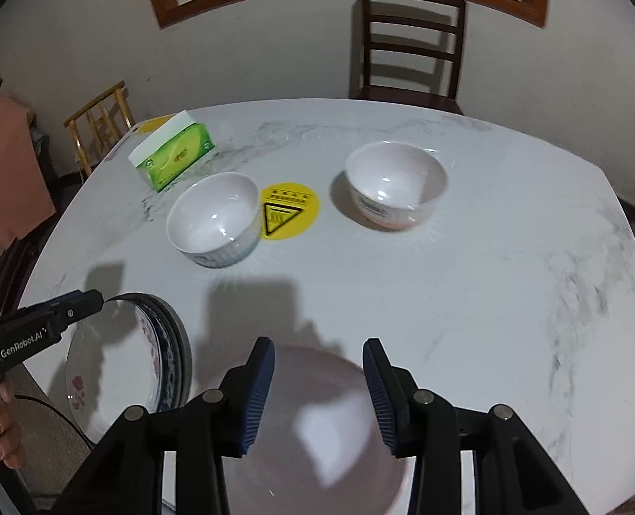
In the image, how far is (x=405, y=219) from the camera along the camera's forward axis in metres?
0.270

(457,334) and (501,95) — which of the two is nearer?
(457,334)

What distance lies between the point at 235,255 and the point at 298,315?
0.298 feet

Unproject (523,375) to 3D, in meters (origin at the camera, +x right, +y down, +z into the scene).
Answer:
(0.214, 0.119, 0.205)

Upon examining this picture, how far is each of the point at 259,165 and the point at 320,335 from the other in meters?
0.282

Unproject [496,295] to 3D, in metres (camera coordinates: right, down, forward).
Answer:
(0.200, 0.039, 0.256)

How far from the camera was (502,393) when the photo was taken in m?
0.201

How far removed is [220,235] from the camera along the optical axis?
0.337 m

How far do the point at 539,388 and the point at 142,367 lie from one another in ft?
1.421

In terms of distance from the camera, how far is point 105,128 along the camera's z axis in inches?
41.00

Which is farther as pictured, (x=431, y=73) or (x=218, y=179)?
(x=431, y=73)

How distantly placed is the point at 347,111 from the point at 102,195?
54.3 centimetres

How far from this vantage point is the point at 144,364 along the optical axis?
240mm

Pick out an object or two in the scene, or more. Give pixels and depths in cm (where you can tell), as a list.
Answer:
- white marble table [478, 283]: 26.6 cm
- dark chair [411, 48]: 67.9 cm
- green tissue box [172, 154]: 39.1 cm
- yellow warning sticker [288, 210]: 34.7 cm
- pink-rimmed plate [322, 448]

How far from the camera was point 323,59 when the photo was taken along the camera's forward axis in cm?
87.4

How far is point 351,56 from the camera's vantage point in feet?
2.775

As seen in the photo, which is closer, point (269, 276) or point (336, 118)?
point (269, 276)

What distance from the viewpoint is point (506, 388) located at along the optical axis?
20.2 centimetres
